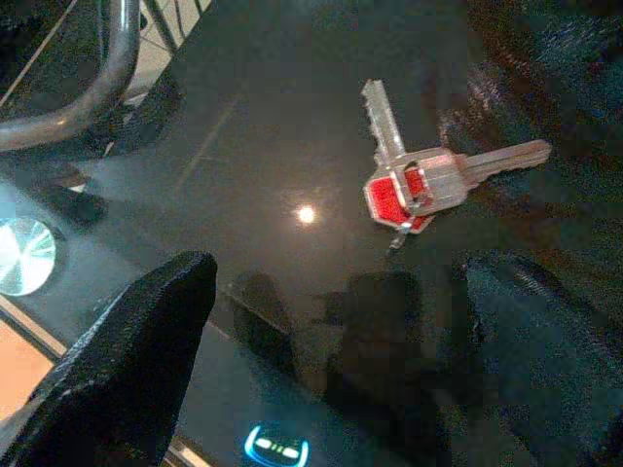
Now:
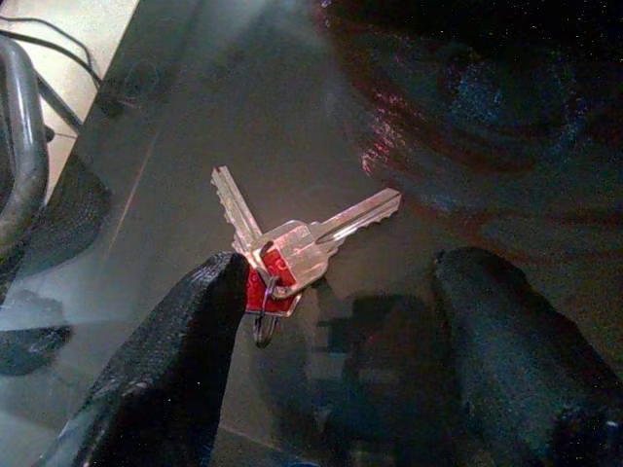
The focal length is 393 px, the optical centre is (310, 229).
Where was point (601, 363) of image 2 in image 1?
on the gripper
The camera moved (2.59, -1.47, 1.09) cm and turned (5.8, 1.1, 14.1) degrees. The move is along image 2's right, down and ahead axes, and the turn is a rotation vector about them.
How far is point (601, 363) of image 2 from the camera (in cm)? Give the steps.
In image 1: it moves with the camera, so can't triangulate
Depth by eye ≈ 6.0 cm
